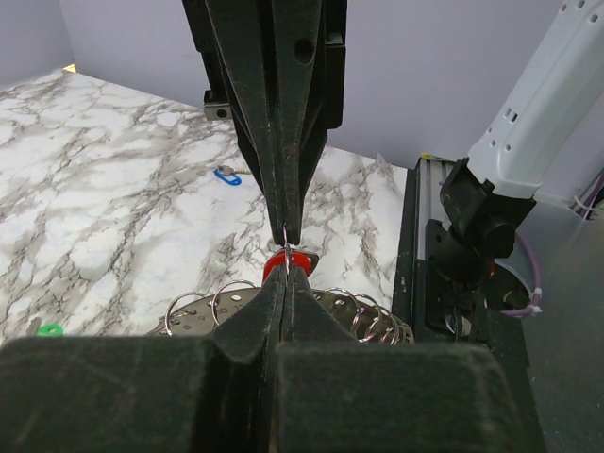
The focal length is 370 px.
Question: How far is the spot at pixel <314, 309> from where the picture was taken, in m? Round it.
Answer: 0.10 m.

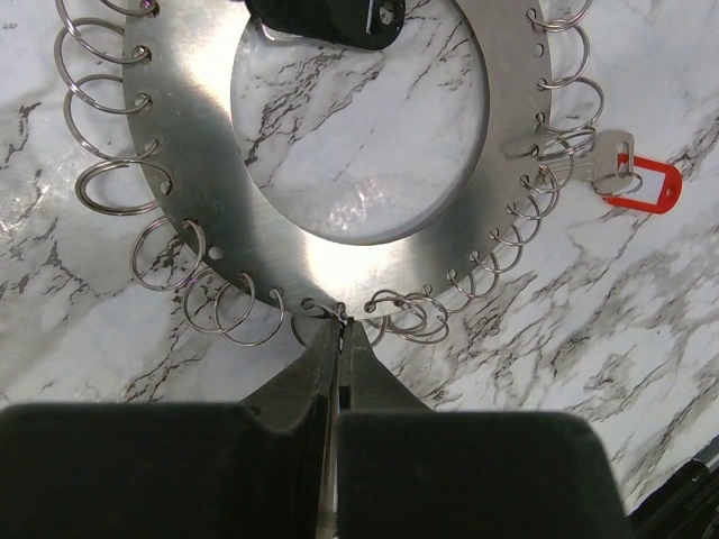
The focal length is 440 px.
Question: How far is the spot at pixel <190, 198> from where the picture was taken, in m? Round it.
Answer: 0.13 m.

